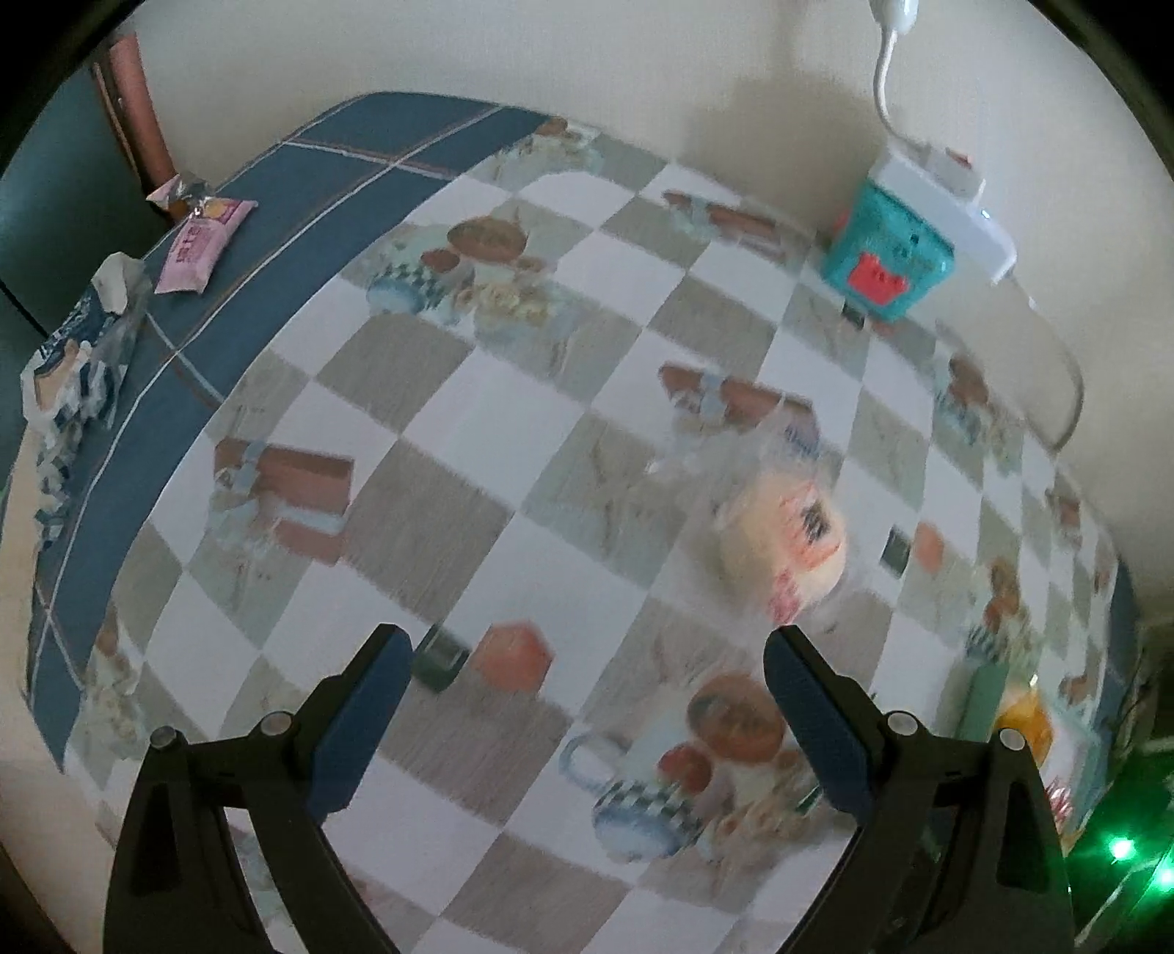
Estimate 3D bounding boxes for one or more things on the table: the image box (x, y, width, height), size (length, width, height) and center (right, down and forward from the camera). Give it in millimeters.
- plastic wrapped bun: [715, 469, 133, 156], [54, 50, 43], [76, 29, 178] mm

